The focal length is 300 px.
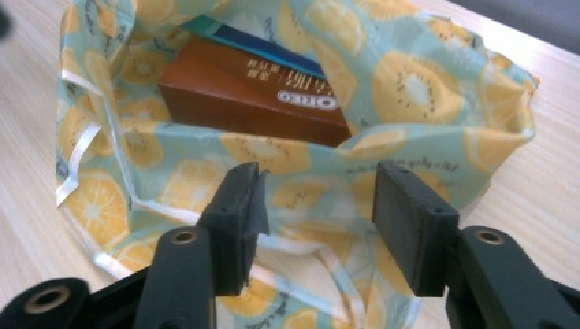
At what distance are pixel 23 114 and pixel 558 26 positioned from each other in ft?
6.071

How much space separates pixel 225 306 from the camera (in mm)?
172

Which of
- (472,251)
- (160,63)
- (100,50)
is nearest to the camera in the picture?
(472,251)

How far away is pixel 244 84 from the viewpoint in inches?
8.08

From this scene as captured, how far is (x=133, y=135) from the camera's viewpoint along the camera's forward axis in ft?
0.601

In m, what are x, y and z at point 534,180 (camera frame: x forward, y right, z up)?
(0.229, 0.191, -0.012)

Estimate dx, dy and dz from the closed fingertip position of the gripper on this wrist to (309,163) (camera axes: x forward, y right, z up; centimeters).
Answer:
(3.8, 0.2, 0.9)

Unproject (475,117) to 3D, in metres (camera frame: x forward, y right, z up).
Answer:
(0.145, 0.092, 0.024)

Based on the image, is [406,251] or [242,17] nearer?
[406,251]

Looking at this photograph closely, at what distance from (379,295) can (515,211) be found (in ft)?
0.419

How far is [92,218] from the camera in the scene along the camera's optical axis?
181mm

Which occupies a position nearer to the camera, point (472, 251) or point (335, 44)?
point (472, 251)

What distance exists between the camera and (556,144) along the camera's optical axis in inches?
9.81

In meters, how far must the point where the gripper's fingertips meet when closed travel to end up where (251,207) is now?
0.034

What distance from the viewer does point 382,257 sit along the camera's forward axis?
0.179m

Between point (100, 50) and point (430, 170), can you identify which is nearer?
point (430, 170)

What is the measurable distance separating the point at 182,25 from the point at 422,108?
19.4 cm

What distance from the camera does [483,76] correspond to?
0.474ft

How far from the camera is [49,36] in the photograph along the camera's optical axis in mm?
309

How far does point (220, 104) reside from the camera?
0.204 m

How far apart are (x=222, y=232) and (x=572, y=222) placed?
261 millimetres

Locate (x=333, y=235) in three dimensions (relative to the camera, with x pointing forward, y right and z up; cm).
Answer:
(17.5, 2.6, -4.1)

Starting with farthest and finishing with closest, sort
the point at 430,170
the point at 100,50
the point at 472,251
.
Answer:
the point at 100,50
the point at 430,170
the point at 472,251

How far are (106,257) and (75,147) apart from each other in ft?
0.221

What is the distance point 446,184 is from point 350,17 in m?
0.100

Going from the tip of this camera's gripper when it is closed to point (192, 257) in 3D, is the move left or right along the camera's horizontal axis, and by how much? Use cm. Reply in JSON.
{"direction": "left", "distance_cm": 2.9}

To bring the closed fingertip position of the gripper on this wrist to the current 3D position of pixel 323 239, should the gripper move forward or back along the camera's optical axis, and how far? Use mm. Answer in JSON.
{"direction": "forward", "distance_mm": 64}
